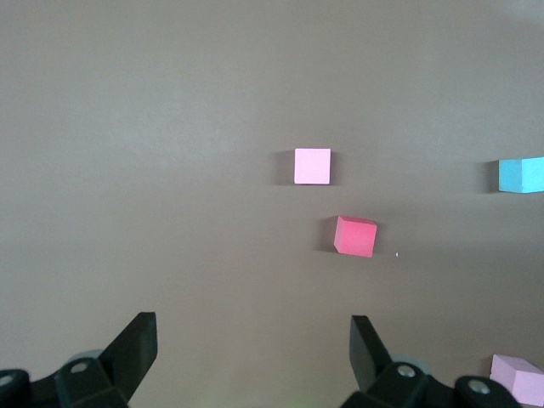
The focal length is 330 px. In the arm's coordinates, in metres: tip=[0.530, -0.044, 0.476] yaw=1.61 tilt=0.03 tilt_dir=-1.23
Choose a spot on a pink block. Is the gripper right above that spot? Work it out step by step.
Pink block: pixel (311, 167)
Going straight down, the gripper lands at: (276, 215)
Offset right in the image ≈ 0.064 m
Offset up in the image ≈ 0.091 m
Image right, in the arm's axes = (cos(yaw), sin(yaw)) = (cos(1.61), sin(1.61)) = (-0.039, 0.999)
Image up, in the arm's axes = (-sin(yaw), cos(yaw)) = (-0.999, -0.039)
Move = offset right × image right + offset up × image up = 0.064 × (-0.039, 0.999) + 0.091 × (-0.999, -0.039) = (-0.093, 0.060) m
New position = tip + move = (0.530, -0.044) + (-0.093, 0.060) = (0.437, 0.016) m
Distance to move = √((-0.093)² + 0.060²) = 0.111 m
Lined up (within 0.02 m)? 0.111 ≥ 0.02, so no
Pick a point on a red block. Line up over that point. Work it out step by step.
Red block: pixel (355, 235)
Going straight down, the gripper lands at: (276, 215)
Offset right in the image ≈ 0.141 m
Offset up in the image ≈ -0.031 m
Image right, in the arm's axes = (cos(yaw), sin(yaw)) = (cos(1.61), sin(1.61)) = (-0.039, 0.999)
Image up, in the arm's axes = (-sin(yaw), cos(yaw)) = (-0.999, -0.039)
Move = offset right × image right + offset up × image up = 0.141 × (-0.039, 0.999) + (-0.031) × (-0.999, -0.039) = (0.025, 0.142) m
New position = tip + move = (0.530, -0.044) + (0.025, 0.142) = (0.555, 0.098) m
Distance to move = √(0.025² + 0.142²) = 0.144 m
Lined up before the move (within 0.02 m)? 0.144 ≥ 0.02, so no
